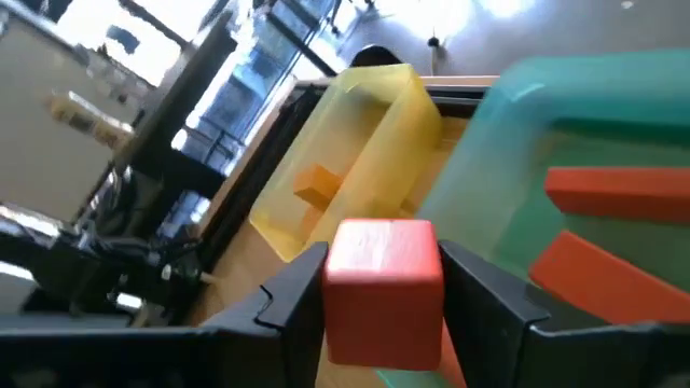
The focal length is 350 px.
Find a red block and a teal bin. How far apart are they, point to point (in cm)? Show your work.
Red block: pixel (384, 286), depth ≈ 8.3 cm
Teal bin: pixel (583, 119), depth ≈ 21.7 cm
Offset in the image plane ≈ 15.4 cm
Depth offset = 21.7 - 8.3 = 13.4 cm
Straight-line distance = sqrt(offset in the image plane^2 + depth offset^2) = sqrt(15.4^2 + 13.4^2) = 20.4 cm
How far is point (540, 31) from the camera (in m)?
1.50
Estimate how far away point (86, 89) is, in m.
2.42
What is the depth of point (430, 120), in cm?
30.4
